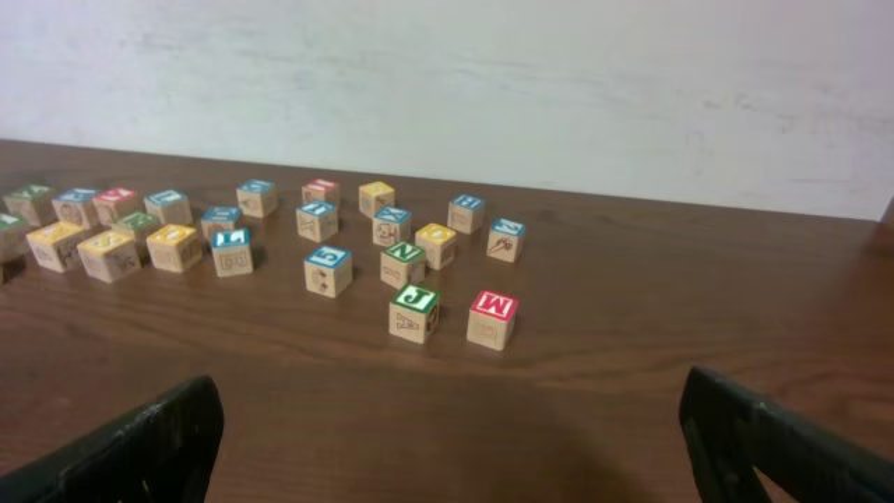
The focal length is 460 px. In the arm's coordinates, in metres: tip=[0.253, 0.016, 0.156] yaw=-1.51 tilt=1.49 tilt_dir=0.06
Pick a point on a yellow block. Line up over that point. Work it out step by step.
Yellow block: pixel (57, 231)
Going straight down, the gripper lands: below the picture
Gap right in the picture ~ -0.331 m
Gap up in the picture ~ 0.277 m
Picture right, in the arm's axes = (cos(yaw), sin(yaw)) = (cos(-1.51), sin(-1.51)) = (0.061, -0.998)
Picture up, in the arm's axes = (-sin(yaw), cos(yaw)) = (0.998, 0.061)
Move = gap right * picture right + gap up * picture up = -0.331 * (0.061, -0.998) + 0.277 * (0.998, 0.061) = (0.256, 0.347) m
Target = tip + move = (0.253, 0.016) + (0.256, 0.347) = (0.509, 0.363) m
Length of the move = sqrt(0.256**2 + 0.347**2) = 0.431 m
Lined up already (within 0.02 m)? 0.431 >= 0.02, so no
